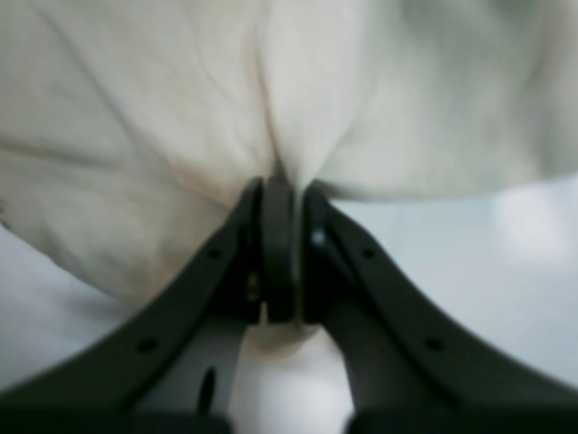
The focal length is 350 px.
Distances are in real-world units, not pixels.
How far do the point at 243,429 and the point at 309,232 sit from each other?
0.133m

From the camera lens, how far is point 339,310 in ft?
0.286

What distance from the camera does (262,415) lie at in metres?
0.170

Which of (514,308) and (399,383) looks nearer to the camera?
(399,383)

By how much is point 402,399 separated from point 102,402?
4.7 cm

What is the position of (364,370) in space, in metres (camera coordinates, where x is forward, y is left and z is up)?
(0.077, -0.017, -0.034)

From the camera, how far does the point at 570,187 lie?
11.0cm

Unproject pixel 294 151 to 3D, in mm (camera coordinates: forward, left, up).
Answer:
(124, -2, 23)

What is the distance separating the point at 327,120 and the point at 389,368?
0.285 feet

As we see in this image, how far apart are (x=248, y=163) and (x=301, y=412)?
4.61 inches

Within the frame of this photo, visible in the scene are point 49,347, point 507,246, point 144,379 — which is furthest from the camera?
point 49,347

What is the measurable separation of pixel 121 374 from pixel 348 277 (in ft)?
0.161

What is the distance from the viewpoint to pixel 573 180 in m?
0.108

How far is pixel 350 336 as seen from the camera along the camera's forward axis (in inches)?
3.25

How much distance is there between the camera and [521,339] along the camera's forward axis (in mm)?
124

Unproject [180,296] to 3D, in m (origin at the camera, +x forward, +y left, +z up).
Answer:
(0.070, 0.022, -0.016)

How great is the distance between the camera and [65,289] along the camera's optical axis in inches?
8.43

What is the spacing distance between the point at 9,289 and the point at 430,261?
265 mm

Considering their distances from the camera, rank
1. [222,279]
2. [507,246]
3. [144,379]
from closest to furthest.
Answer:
[144,379] → [222,279] → [507,246]

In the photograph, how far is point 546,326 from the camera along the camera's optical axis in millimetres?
121

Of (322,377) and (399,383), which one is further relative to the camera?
(322,377)

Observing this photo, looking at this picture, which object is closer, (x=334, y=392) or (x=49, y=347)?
(x=334, y=392)

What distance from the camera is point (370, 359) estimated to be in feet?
0.238
